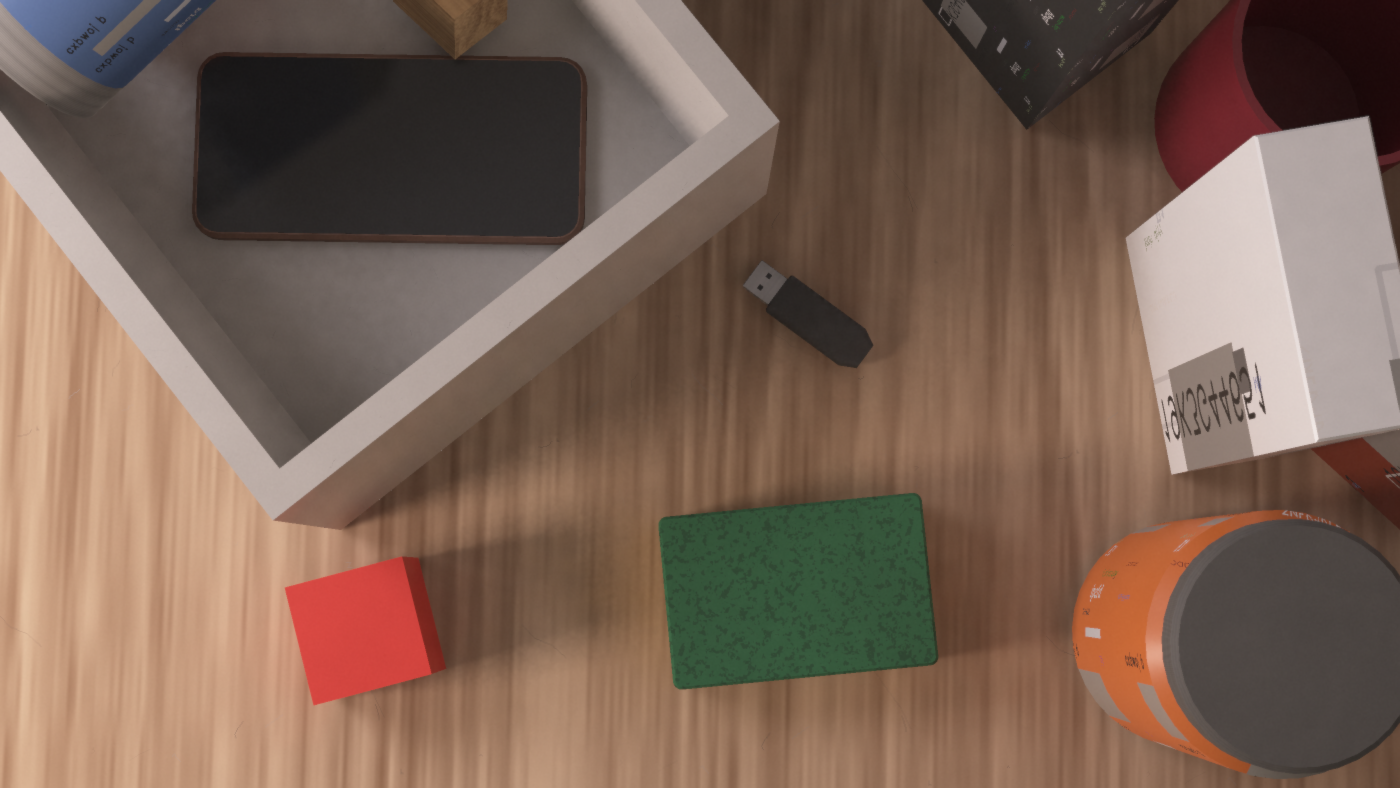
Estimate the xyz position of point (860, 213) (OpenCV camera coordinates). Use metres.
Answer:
(0.060, -0.067, 0.754)

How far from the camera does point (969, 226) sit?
2.472ft

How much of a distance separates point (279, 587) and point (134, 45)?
20.7cm

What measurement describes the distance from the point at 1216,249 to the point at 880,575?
16.3 centimetres

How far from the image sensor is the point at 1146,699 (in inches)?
24.86

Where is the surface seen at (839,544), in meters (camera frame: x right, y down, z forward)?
(0.049, 0.052, 0.707)

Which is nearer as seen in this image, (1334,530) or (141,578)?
(1334,530)

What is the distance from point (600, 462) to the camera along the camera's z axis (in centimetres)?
74.5

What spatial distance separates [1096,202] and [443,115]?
244mm

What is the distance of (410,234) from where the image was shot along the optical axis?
0.741m

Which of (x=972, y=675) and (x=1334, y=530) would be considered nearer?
(x=1334, y=530)

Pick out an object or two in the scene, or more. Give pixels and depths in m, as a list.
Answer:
- sponge (797, 591): 0.705 m
- block (365, 629): 0.698 m

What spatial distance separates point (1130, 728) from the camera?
0.715 metres

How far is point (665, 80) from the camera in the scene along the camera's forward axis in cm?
69.6

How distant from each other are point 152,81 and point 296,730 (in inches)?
9.68

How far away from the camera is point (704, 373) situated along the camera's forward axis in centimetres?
74.8

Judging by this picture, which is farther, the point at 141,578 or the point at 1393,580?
the point at 141,578

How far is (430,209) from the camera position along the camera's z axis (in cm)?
74.2
